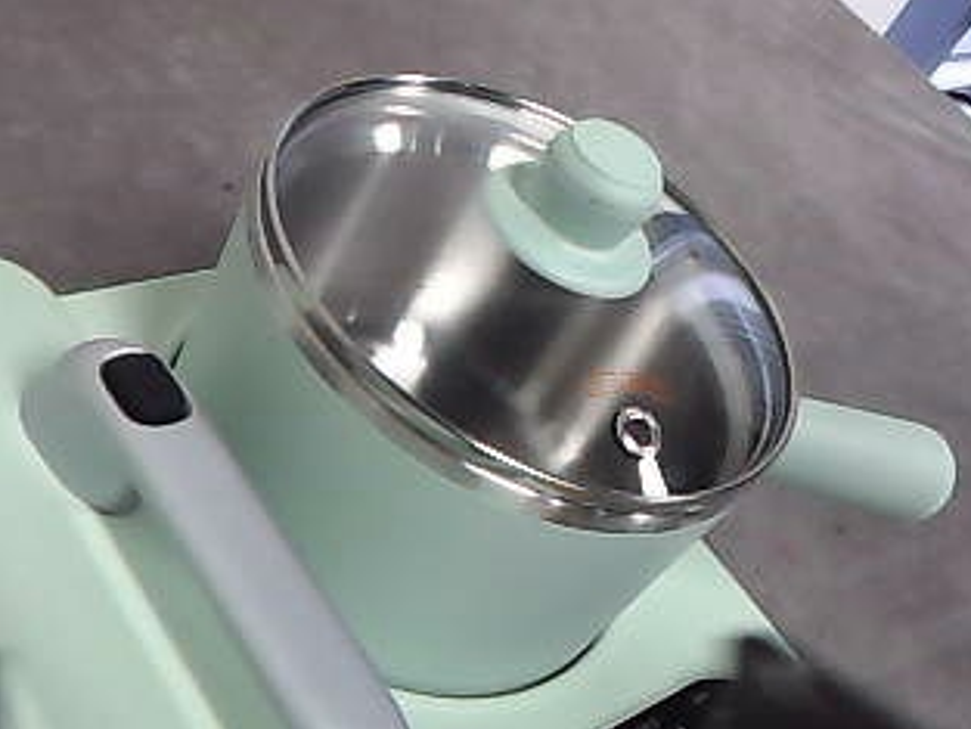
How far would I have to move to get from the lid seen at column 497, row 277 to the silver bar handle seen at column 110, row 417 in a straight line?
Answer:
105 mm.
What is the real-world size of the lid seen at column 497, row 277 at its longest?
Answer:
152 mm.
